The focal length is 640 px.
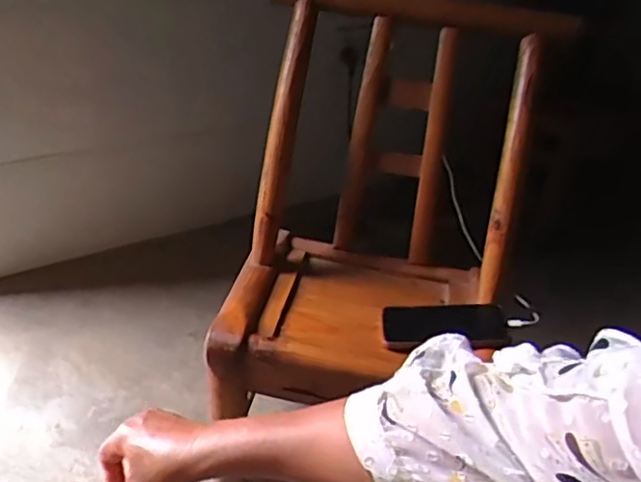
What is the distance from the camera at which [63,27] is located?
1224 mm

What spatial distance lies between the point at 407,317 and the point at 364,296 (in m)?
0.076

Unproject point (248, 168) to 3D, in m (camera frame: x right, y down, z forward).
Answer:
(-0.170, -0.171, 1.507)

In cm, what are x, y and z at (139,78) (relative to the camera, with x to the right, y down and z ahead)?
(-36.6, -32.8, 128.5)

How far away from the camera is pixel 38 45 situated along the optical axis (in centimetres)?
127.2

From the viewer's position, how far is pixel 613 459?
0.324 metres

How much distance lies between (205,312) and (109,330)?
197 mm

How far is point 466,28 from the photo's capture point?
2.957 ft

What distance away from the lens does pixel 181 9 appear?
109.3 centimetres

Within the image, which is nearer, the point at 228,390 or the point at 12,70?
the point at 228,390

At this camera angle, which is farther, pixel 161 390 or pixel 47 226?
pixel 47 226

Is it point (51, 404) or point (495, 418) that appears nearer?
point (495, 418)

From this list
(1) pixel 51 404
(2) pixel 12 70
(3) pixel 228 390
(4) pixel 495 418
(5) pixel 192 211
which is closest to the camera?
(4) pixel 495 418

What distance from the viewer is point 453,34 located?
88.9 cm

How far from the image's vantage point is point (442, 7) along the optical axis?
0.880 metres

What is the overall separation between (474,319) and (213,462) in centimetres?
46.5

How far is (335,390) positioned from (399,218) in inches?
30.67

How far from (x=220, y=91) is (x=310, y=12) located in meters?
0.437

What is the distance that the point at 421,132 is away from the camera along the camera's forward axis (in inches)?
39.82

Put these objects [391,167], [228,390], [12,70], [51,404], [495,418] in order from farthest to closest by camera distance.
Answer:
[12,70]
[51,404]
[391,167]
[228,390]
[495,418]

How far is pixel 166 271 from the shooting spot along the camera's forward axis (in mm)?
1488

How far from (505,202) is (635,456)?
582mm

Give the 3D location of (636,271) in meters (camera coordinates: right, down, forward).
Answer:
(0.835, 0.081, 1.686)
